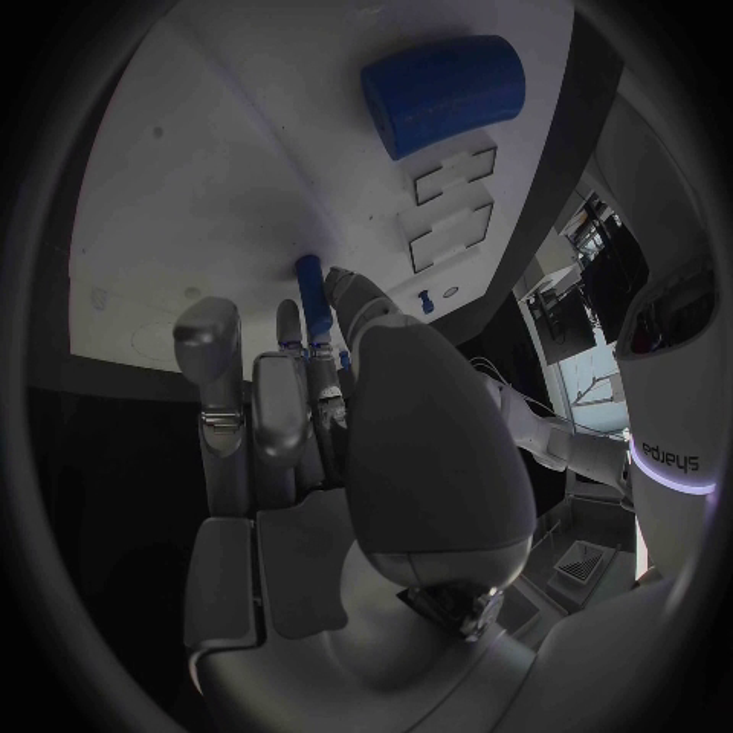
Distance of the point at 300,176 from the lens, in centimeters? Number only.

7.7

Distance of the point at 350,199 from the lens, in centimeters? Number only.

10.3

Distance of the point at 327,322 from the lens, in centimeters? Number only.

11.1

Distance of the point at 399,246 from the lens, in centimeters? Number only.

15.3

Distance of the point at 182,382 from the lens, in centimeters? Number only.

20.0

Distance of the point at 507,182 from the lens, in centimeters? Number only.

11.2

